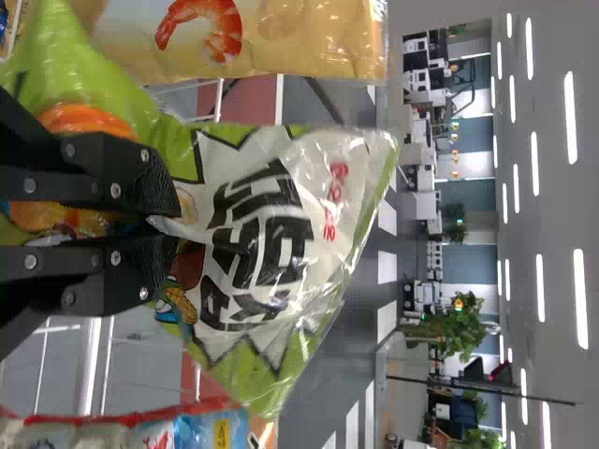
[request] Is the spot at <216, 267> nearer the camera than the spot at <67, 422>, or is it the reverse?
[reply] spot at <216, 267>
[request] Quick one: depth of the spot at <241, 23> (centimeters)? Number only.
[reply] 19.4
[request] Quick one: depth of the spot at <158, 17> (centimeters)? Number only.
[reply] 19.9
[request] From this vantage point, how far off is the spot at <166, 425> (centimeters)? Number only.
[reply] 18.3
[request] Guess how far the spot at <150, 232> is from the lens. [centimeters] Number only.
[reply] 14.2
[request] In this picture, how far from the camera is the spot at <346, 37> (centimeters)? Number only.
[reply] 19.2
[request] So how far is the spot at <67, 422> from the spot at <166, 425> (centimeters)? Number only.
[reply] 4.5
